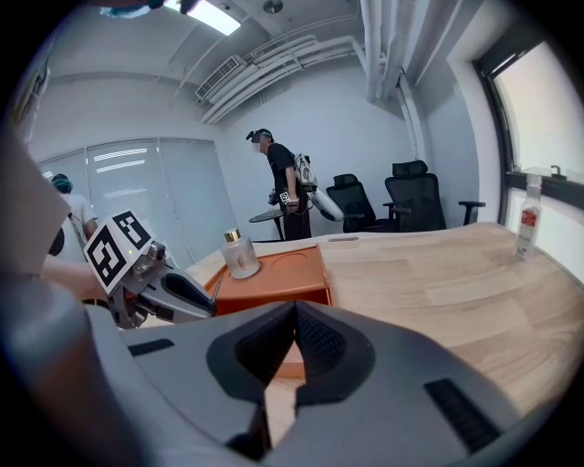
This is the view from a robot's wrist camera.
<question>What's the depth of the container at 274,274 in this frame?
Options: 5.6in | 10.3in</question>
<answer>10.3in</answer>
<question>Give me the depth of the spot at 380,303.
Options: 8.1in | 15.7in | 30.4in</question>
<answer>8.1in</answer>
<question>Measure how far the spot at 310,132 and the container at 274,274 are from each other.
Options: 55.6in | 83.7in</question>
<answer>83.7in</answer>
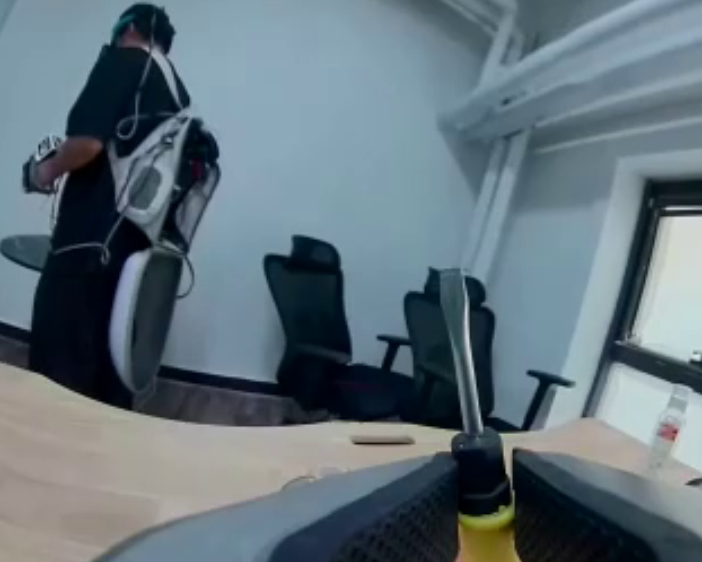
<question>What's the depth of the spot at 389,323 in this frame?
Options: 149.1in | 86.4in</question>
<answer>86.4in</answer>
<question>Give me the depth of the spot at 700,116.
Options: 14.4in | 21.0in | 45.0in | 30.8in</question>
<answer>30.8in</answer>
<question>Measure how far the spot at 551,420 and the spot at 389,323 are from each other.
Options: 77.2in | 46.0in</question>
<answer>46.0in</answer>
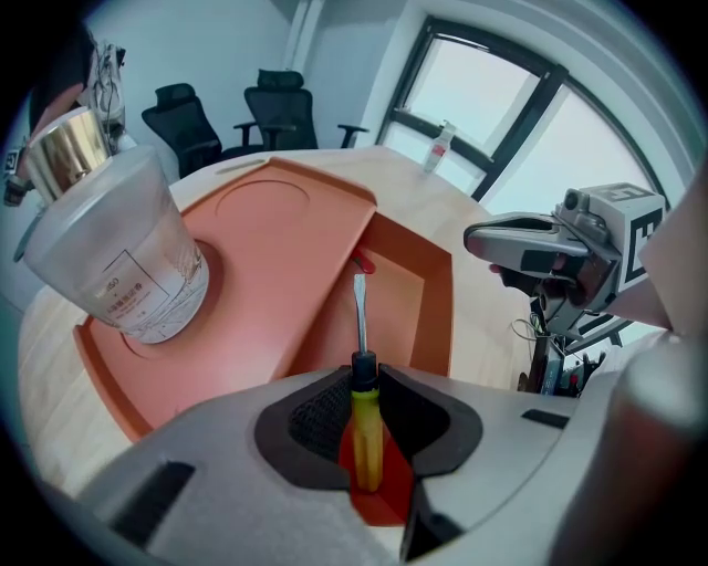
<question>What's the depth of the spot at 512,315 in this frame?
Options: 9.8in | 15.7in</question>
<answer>9.8in</answer>
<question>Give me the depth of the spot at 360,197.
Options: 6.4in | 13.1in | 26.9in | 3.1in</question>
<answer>6.4in</answer>
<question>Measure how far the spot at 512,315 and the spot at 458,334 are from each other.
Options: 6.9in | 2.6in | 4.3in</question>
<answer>6.9in</answer>
